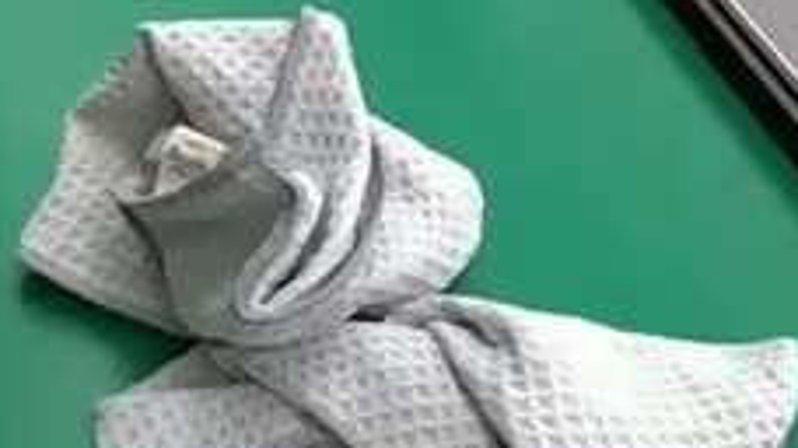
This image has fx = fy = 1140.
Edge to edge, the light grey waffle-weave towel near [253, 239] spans 15.4 cm.
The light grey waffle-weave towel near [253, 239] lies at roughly 36.7 cm from the camera.
